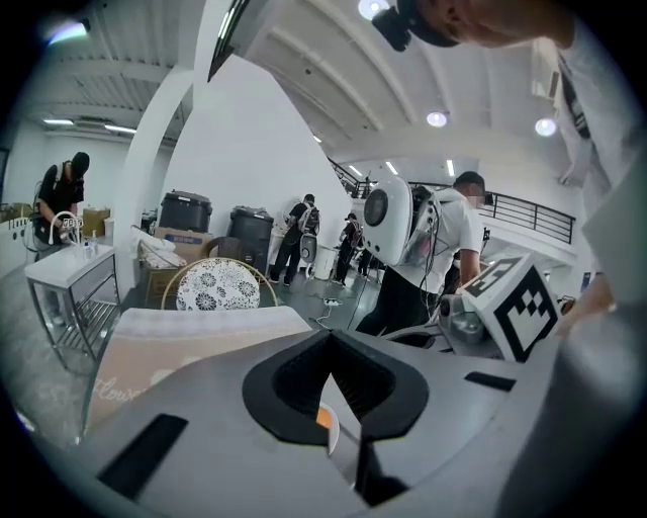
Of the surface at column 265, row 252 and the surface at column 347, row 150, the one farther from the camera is the surface at column 347, row 150.
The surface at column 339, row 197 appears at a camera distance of 3.55m.
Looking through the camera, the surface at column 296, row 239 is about 2.15m away.
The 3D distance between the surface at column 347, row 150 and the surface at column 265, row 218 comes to 6.33m.
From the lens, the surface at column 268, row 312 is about 0.56m away.
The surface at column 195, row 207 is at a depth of 1.31m.
